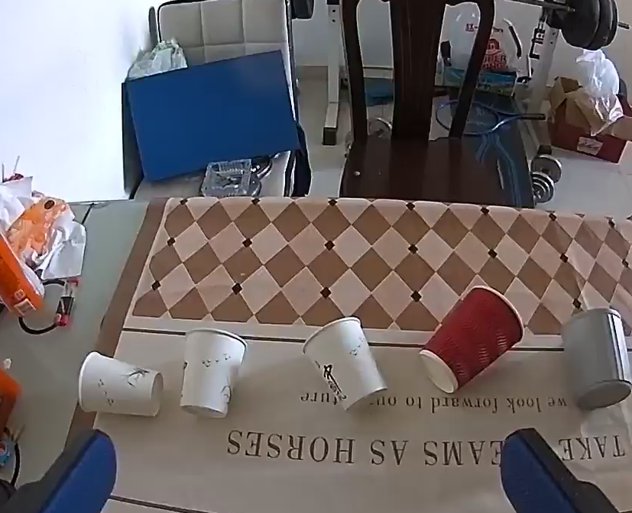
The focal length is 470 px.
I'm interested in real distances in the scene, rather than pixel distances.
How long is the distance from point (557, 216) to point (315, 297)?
1.443 ft

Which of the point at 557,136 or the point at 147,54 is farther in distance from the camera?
the point at 557,136

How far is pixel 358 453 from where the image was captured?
0.492m

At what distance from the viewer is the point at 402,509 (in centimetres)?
44.6

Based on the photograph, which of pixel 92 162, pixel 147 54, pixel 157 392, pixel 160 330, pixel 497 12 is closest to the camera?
pixel 157 392

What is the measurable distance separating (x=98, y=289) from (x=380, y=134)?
3.675ft

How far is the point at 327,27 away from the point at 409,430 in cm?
220.2

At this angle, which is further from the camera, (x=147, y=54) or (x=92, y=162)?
(x=147, y=54)

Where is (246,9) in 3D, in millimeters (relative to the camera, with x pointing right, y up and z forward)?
(-198, 729, 1233)

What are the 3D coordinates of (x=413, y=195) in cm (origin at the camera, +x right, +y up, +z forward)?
(26.6, 17.1, 127.0)

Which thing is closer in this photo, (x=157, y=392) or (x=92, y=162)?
(x=157, y=392)

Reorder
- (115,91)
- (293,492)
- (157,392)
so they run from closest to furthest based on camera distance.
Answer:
1. (293,492)
2. (157,392)
3. (115,91)

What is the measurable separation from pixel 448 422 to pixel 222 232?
434 mm

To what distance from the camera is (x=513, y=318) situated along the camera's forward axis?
1.675 ft

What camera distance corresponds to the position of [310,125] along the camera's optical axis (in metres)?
2.194

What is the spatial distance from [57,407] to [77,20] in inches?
32.77

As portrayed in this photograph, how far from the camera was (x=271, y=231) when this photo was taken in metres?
0.715

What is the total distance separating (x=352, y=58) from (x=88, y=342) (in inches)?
41.01

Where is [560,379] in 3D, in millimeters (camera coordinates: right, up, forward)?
(318, -154, 534)

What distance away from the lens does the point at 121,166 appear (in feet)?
3.928

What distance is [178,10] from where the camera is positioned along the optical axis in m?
1.243

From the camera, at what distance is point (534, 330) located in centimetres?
58.5

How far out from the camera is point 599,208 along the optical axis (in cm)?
180.1
